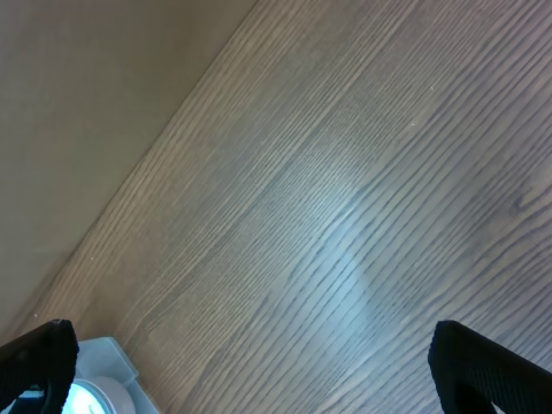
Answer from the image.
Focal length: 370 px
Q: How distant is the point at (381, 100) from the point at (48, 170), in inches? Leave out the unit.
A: 15
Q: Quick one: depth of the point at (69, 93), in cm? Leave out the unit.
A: 35
